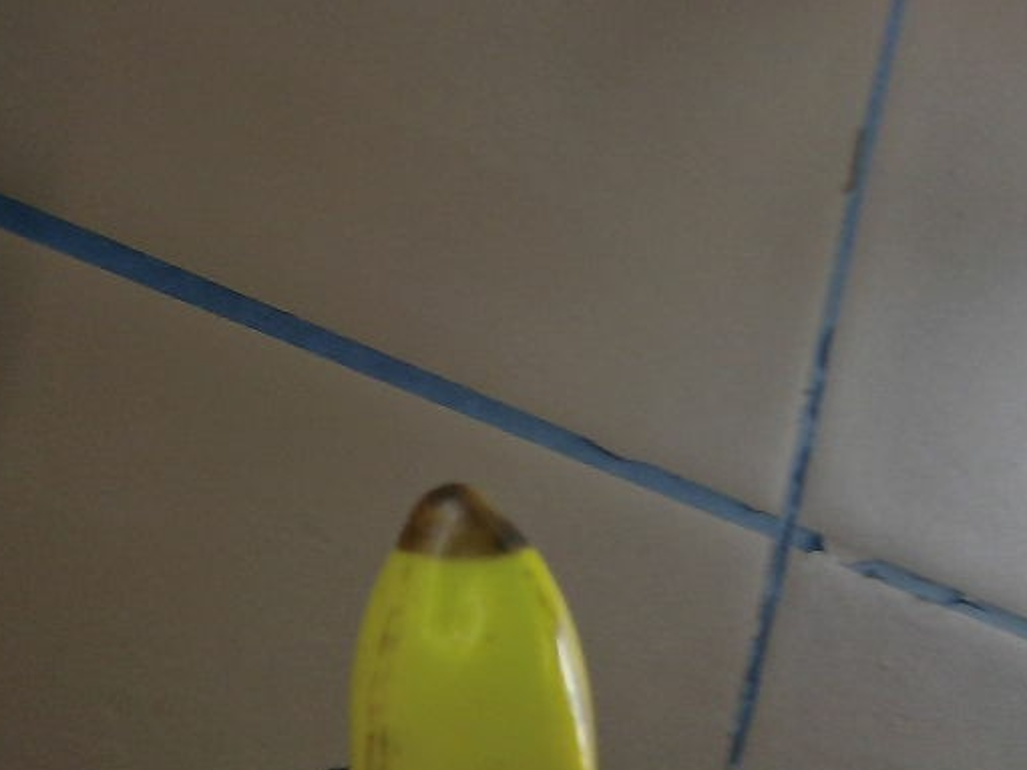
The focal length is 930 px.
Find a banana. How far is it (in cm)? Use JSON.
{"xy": [467, 690], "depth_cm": 12.9}
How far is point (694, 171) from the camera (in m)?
0.401
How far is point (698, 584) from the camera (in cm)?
39.5
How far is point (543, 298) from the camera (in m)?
0.368
